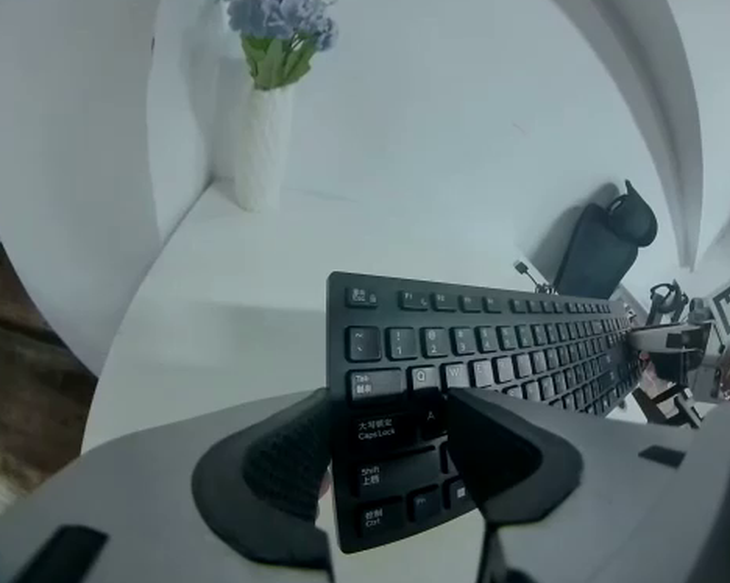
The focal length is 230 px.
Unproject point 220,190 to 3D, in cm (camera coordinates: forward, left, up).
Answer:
(34.0, 24.0, 16.0)

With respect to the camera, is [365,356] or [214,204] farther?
[214,204]

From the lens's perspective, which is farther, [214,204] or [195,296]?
[214,204]

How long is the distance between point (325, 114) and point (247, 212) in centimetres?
21.1

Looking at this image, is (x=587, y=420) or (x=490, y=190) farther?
(x=490, y=190)

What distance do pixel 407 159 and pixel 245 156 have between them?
0.976 feet

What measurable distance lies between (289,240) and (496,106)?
0.48 meters

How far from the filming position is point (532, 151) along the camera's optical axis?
0.44 metres

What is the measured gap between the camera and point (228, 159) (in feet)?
1.11

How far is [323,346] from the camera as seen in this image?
0.725ft

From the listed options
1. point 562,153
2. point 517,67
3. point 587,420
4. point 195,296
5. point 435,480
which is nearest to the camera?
point 587,420

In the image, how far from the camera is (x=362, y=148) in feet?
1.29

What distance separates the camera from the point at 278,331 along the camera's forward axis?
21.7cm

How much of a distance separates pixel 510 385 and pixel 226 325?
0.23 m

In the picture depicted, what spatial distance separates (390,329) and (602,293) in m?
1.17

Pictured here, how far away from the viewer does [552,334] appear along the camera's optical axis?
0.14 m

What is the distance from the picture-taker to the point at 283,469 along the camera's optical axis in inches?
2.91

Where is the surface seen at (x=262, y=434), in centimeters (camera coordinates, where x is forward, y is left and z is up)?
(7.0, 3.4, -4.7)

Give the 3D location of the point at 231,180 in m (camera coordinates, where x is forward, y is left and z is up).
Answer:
(0.368, 0.241, 0.193)

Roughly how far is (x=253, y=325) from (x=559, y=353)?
0.25 m

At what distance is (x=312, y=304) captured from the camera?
252mm

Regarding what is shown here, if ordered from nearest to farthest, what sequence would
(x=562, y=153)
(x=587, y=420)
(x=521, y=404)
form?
1. (x=587, y=420)
2. (x=521, y=404)
3. (x=562, y=153)

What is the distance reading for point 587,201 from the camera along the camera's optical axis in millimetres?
577
